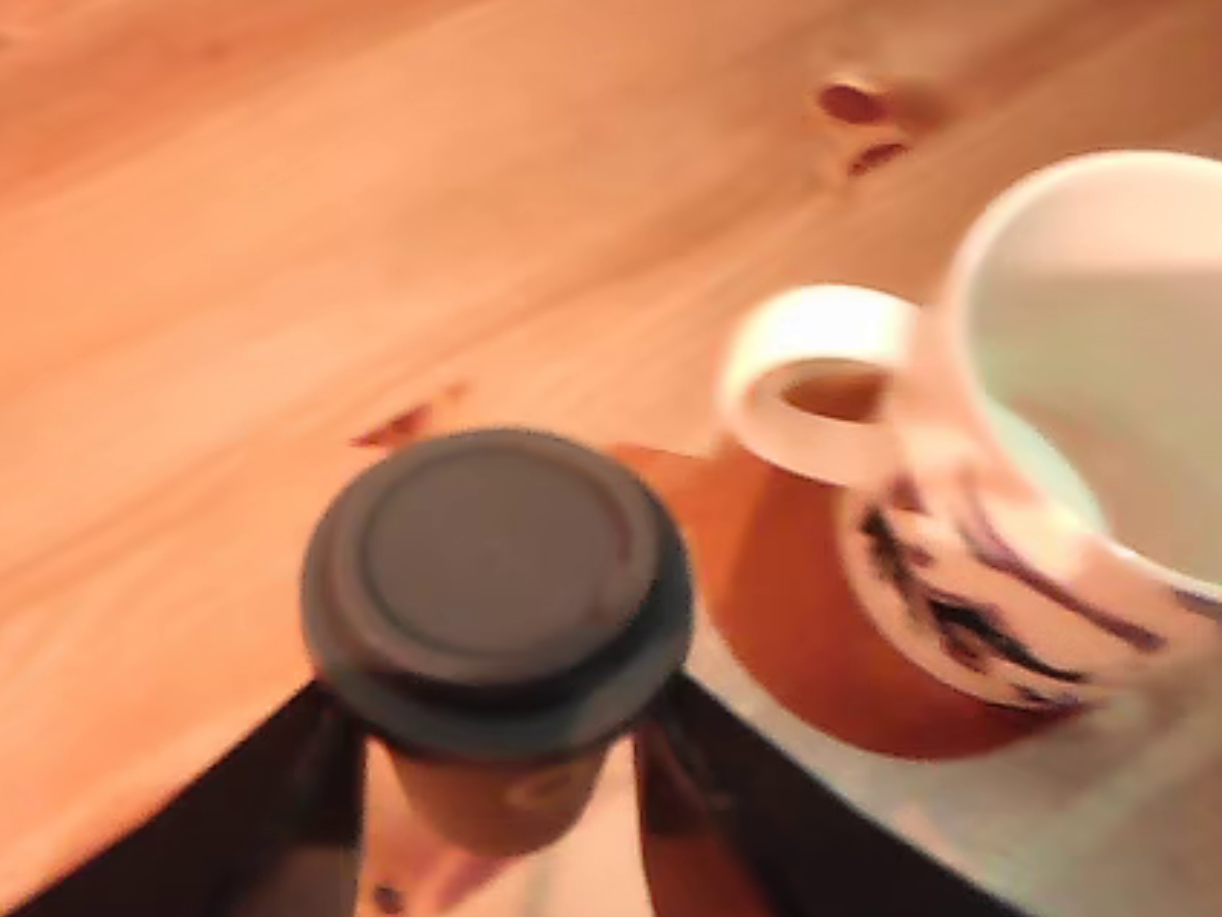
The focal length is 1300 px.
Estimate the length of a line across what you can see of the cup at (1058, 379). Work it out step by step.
Real size ≈ 7.9 cm
Edges: (993, 203), (1163, 663)
Size in pixels = √((1163 - 993)² + (663 - 203)²) = 490 px
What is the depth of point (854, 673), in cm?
26.0
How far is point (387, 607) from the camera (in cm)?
11.1
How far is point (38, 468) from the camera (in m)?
0.274
